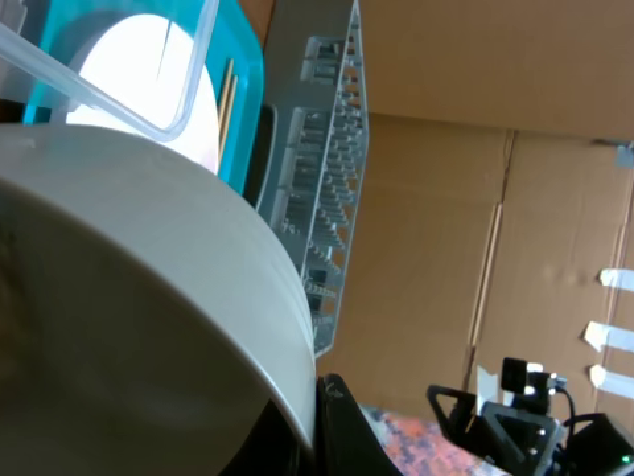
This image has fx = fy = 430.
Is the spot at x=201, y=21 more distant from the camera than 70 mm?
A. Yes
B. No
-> A
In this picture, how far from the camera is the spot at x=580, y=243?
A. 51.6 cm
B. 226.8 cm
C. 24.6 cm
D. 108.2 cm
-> D
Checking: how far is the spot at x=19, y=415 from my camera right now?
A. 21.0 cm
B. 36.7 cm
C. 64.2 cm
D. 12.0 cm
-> D
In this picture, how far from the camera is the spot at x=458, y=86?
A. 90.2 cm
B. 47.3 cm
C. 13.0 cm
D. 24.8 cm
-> A
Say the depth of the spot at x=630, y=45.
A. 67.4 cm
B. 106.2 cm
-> A
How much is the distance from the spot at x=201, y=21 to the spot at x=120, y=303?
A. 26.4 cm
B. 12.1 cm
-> B
